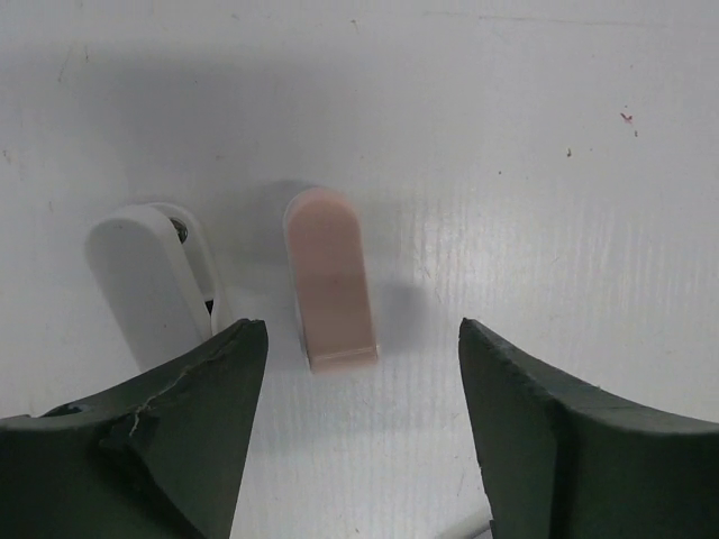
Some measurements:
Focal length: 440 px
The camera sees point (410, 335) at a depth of 0.177 m.
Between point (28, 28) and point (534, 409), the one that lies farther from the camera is point (28, 28).
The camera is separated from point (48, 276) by 0.158 m.
